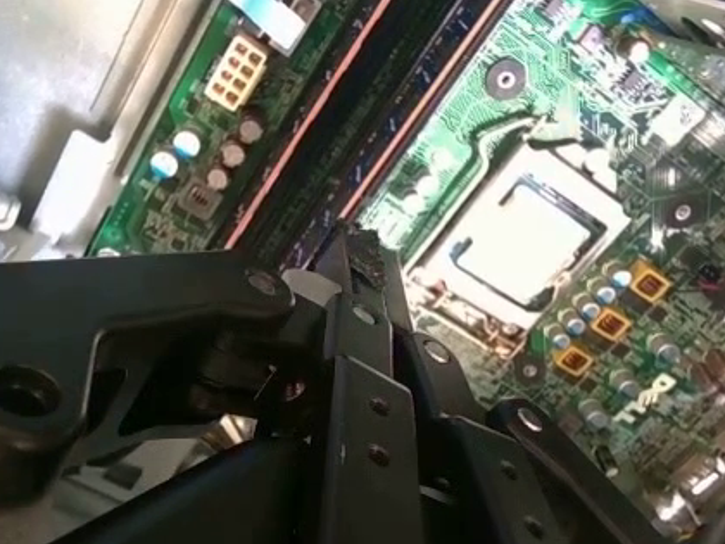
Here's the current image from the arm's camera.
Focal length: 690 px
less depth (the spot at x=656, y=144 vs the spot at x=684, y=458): The spot at x=656, y=144.
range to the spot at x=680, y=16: 16cm.
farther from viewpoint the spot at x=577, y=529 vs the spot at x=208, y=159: The spot at x=208, y=159.
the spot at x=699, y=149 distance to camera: 22cm.
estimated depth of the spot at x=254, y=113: 20cm.
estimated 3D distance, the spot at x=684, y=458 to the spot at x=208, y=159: 22cm.
